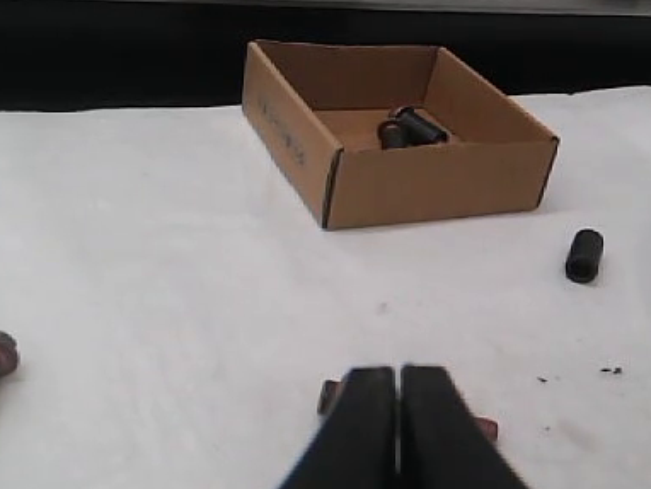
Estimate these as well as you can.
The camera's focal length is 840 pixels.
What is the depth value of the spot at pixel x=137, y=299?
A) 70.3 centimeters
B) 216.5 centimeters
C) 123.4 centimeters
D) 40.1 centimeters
D)
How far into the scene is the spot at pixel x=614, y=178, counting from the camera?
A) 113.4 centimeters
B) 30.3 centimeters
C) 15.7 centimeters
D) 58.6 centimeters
D)
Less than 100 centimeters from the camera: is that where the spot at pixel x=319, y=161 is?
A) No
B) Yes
B)
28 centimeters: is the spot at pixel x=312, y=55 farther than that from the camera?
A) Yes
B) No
A)
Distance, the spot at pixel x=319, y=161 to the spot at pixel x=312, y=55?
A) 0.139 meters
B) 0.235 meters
A)
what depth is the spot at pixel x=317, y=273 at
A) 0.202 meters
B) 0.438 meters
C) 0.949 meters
B)
